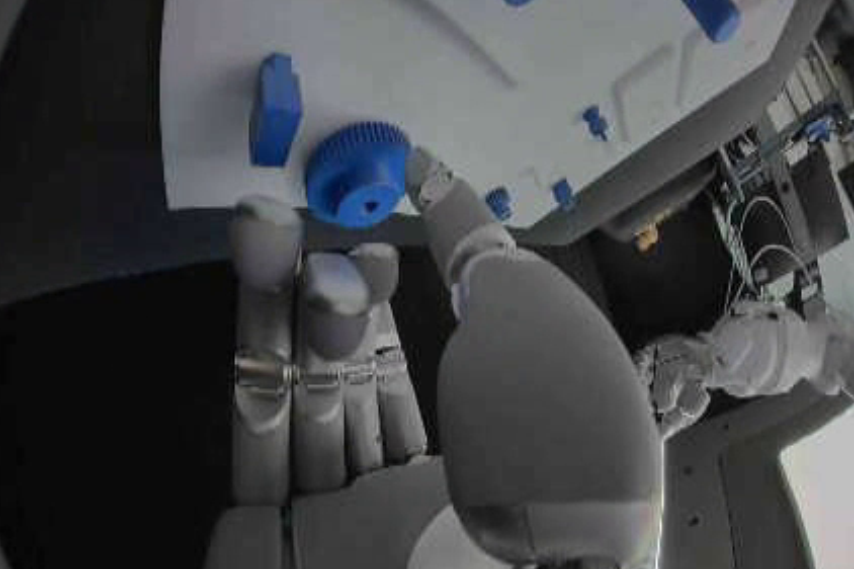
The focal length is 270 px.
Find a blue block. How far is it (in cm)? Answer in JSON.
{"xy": [276, 108], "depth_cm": 6.4}
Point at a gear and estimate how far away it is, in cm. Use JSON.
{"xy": [359, 173], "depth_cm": 11.8}
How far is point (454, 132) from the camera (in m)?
0.14
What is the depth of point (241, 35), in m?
0.06
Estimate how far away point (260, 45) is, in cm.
6.4
